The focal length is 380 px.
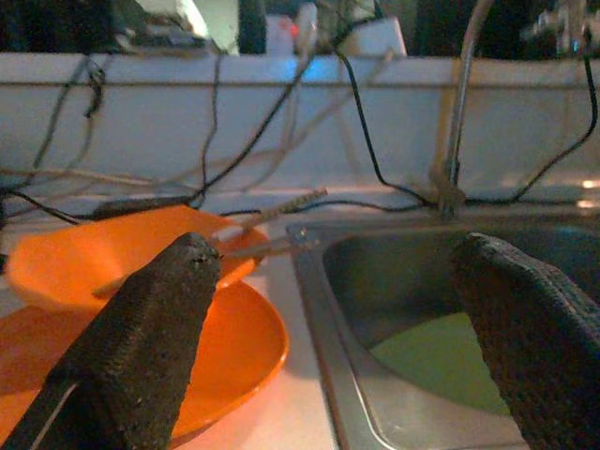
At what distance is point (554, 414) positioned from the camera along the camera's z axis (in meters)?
0.065

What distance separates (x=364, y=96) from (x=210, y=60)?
22.7cm

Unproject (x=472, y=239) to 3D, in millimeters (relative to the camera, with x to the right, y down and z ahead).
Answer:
(44, 3, 98)

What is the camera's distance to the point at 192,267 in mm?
85

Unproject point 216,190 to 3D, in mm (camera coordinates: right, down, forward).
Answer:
(-136, -58, 599)

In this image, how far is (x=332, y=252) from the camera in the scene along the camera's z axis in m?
0.516

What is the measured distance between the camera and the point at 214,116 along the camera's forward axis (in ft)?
1.810

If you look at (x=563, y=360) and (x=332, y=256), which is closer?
(x=563, y=360)

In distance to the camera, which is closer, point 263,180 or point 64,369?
point 64,369

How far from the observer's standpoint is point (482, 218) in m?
0.605

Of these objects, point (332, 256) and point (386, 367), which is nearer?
point (386, 367)

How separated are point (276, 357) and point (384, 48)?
1.483 feet

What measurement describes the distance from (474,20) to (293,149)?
303mm

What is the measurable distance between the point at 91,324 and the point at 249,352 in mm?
234

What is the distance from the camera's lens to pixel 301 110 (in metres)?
0.562

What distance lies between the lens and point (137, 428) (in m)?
0.062

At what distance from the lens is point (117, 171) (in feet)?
1.871

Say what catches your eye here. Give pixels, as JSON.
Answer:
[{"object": "orange plate", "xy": [235, 351]}]
